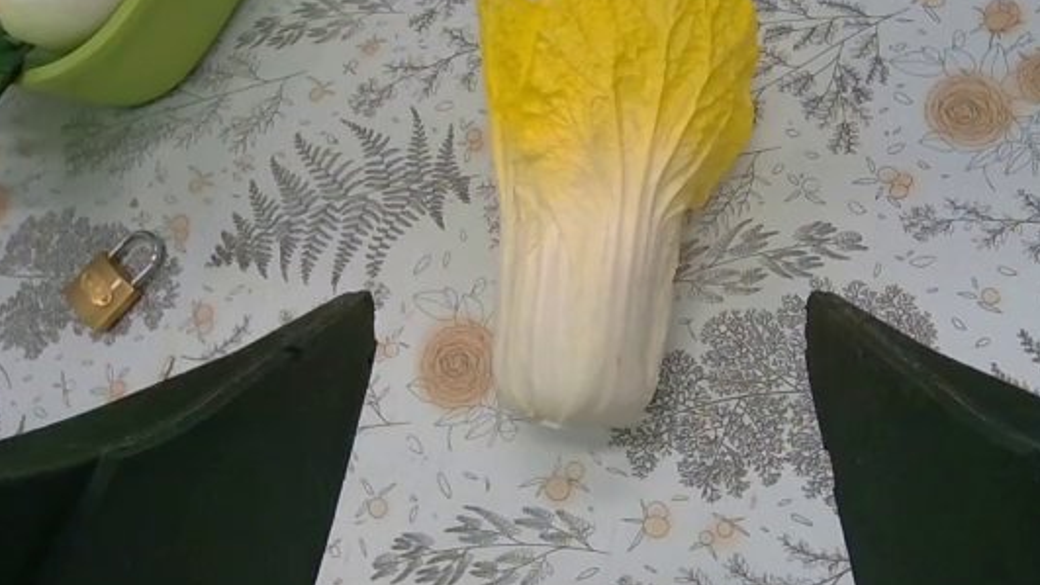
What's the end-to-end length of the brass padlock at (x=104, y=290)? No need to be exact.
6 cm.
